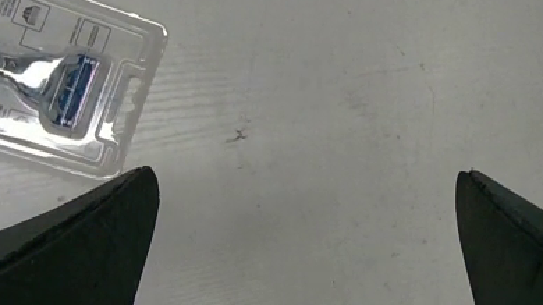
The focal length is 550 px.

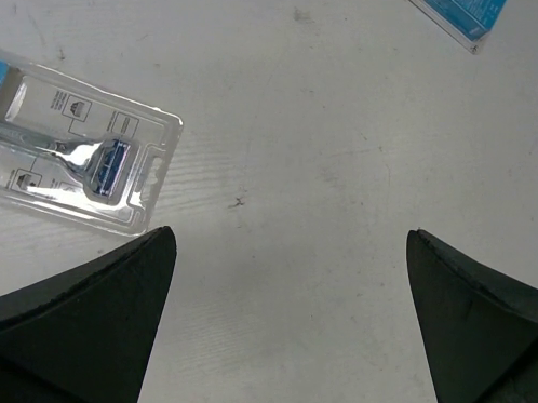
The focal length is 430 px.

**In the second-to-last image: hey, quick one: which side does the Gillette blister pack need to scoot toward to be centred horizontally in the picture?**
right

